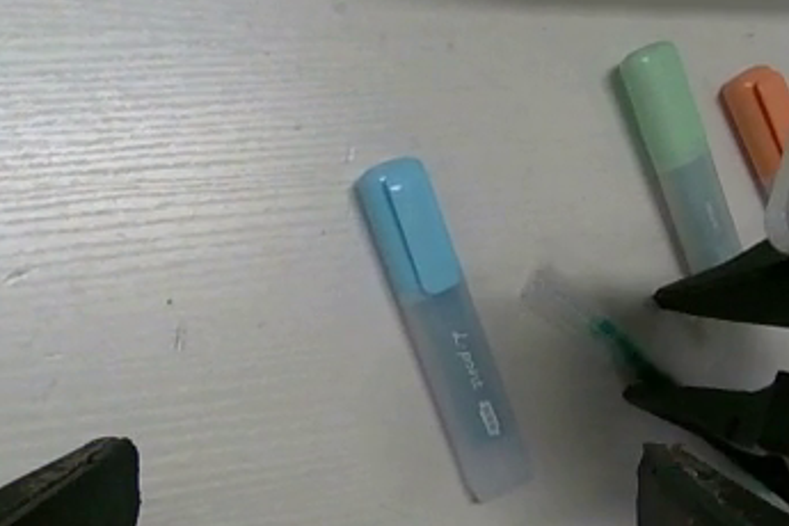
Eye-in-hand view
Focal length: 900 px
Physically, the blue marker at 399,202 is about 5 inches in length.
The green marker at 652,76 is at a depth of 13 inches.
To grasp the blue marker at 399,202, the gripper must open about 1 inch.
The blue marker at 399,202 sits 11 inches from the camera.
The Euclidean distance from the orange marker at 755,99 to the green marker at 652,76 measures 2 inches.
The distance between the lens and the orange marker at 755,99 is 14 inches.
